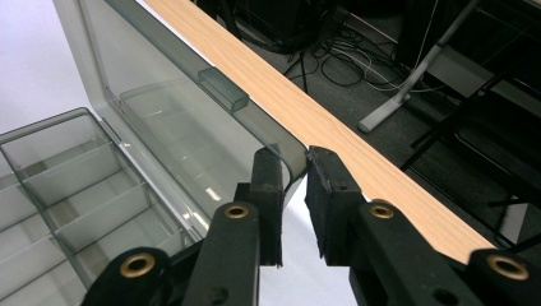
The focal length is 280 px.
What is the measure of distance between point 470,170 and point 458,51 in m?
0.597

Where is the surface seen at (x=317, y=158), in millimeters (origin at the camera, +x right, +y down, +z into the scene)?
(16, 2, 95)

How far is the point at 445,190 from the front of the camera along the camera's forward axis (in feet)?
4.225

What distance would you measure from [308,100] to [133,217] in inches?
11.33

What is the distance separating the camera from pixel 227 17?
1.392 meters

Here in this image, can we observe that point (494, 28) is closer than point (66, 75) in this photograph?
No

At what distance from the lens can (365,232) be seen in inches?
2.53

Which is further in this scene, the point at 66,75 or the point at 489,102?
the point at 489,102

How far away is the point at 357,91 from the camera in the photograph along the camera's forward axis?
156.9 cm

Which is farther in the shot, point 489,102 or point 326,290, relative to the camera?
point 489,102

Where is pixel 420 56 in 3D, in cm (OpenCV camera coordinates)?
(81.4, -51.6, 149.0)

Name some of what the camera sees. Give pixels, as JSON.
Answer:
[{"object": "lid", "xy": [166, 96]}]

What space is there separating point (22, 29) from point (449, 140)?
1043 mm

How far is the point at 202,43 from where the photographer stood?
1.439 feet

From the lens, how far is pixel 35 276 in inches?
7.48

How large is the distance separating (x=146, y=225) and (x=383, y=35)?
208.3 cm

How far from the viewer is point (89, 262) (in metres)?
0.207

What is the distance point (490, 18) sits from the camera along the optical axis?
1254mm
